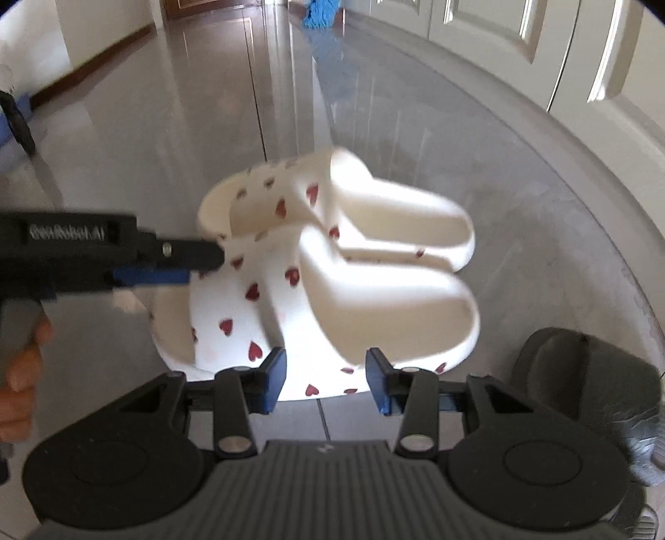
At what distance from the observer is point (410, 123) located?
41.1cm

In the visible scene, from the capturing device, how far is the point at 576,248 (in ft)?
0.892

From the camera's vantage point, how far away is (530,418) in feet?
0.186

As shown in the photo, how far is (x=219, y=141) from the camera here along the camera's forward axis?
0.404 m

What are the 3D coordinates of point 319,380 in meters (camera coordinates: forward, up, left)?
(0.171, -0.055, 0.004)

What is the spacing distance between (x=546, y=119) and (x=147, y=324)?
1.897 ft

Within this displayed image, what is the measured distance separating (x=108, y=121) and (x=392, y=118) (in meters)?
0.624

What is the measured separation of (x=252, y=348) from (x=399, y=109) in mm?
453

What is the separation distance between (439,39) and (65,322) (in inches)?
32.14

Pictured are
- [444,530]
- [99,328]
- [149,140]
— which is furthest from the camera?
[149,140]

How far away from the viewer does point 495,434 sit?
5.5 centimetres

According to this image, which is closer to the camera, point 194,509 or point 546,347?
point 194,509

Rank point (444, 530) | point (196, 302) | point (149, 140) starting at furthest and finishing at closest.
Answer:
point (149, 140), point (196, 302), point (444, 530)

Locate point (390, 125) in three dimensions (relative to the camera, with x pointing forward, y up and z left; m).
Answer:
(0.409, 0.234, -0.094)

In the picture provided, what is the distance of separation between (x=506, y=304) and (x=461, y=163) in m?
0.208

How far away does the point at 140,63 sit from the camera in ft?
2.727

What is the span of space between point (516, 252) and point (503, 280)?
1.75 inches

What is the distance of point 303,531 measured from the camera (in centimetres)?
3.5

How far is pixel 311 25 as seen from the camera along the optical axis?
0.965 m

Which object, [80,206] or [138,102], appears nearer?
[80,206]

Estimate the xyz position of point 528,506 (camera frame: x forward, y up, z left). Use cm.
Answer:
(3.4, -3.8, -3.5)

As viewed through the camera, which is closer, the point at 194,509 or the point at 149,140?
the point at 194,509

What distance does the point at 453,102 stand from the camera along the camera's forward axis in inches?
18.38
